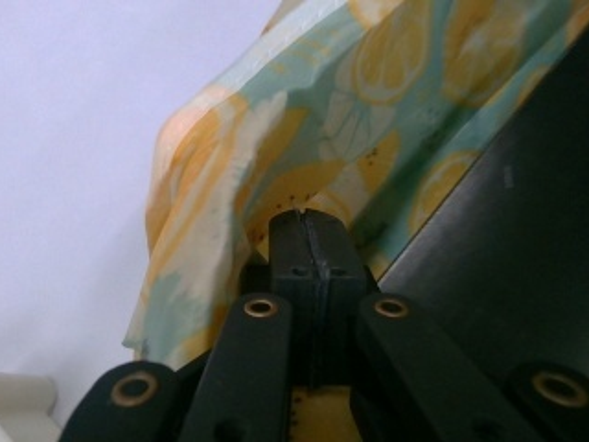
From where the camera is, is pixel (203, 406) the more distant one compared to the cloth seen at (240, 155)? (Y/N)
N.

